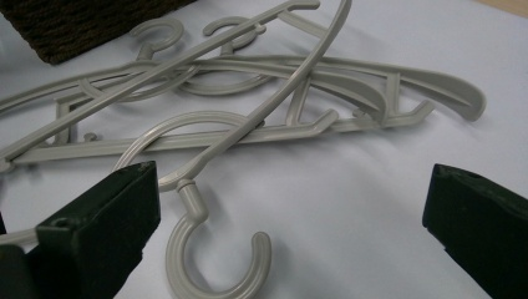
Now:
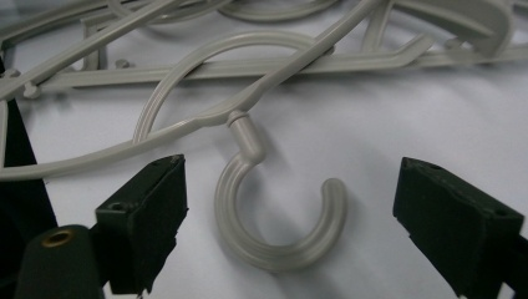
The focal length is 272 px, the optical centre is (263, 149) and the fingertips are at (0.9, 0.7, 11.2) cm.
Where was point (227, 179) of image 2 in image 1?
[176, 236]
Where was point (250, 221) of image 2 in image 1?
[198, 271]
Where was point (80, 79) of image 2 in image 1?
[51, 153]
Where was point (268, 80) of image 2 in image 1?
[211, 152]
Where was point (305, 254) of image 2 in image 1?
[237, 298]
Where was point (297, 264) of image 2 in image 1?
out of view
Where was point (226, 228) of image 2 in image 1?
[174, 280]
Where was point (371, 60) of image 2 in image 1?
[293, 130]
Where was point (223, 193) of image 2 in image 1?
[173, 249]
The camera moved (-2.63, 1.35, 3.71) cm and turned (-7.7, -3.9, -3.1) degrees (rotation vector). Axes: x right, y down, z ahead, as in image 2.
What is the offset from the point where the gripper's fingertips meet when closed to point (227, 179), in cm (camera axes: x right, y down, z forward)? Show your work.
In image 1: (176, 236)
Lens distortion: small
With the camera's turn undone = (176, 236) rotated by (7.7, 3.9, 3.1) degrees = (195, 192)
Parallax in x = 195 - 227 = -32 px
Pixels from centre = 195 - 263 = -68 px
Depth = (focal length * move right - pixels from centre * move ahead) / parallax = (272 * (-2.63) - (-68) * 3.71) / (-32) = (-715.36 - (-252.28)) / (-32) = -463.08 / (-32) = 14.5 cm
Right of the camera = (x - centre x) * depth / focal length = (227 - 263) * 14.5 / 272 = -1.9 cm
Down from the camera = (y - centre y) * depth / focal length = (179 - 149) * 14.5 / 272 = 1.6 cm
From the fingertips = (right, down, depth) - fingertips = (-1.9, 1.6, 14.5) - (0.9, 0.7, 11.2) = (-2.8, 0.9, 3.3) cm
Would closing now pinch that exact spot? no
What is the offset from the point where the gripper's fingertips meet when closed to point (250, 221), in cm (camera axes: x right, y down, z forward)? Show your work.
In image 1: (198, 271)
Lens distortion: small
With the camera's turn undone = (198, 271) rotated by (7.7, 3.9, 3.1) degrees = (215, 225)
Parallax in x = 215 - 250 = -35 px
Pixels from centre = 215 - 263 = -48 px
Depth = (focal length * move right - pixels from centre * move ahead) / parallax = (272 * (-2.63) - (-48) * 3.71) / (-35) = (-715.36 - (-178.08)) / (-35) = -537.28 / (-35) = 15.4 cm
Right of the camera = (x - centre x) * depth / focal length = (250 - 263) * 15.4 / 272 = -0.7 cm
Down from the camera = (y - centre y) * depth / focal length = (221 - 149) * 15.4 / 272 = 4.1 cm
From the fingertips = (right, down, depth) - fingertips = (-0.7, 4.1, 15.4) - (0.9, 0.7, 11.2) = (-1.6, 3.4, 4.2) cm
Would closing now pinch that exact spot? no
